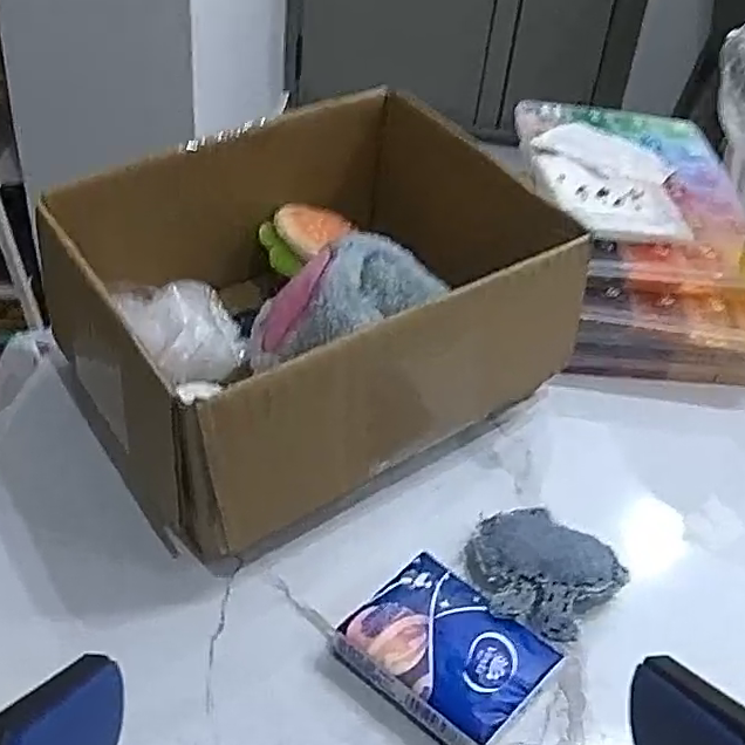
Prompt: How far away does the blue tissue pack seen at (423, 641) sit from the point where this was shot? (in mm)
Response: Depth: 321 millimeters.

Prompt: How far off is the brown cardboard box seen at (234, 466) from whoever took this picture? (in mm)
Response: Maybe 309 millimeters.

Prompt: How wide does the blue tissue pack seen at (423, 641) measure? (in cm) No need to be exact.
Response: 7 centimeters

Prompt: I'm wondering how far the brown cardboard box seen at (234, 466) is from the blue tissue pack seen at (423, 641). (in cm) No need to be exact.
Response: Straight line: 9 centimeters.

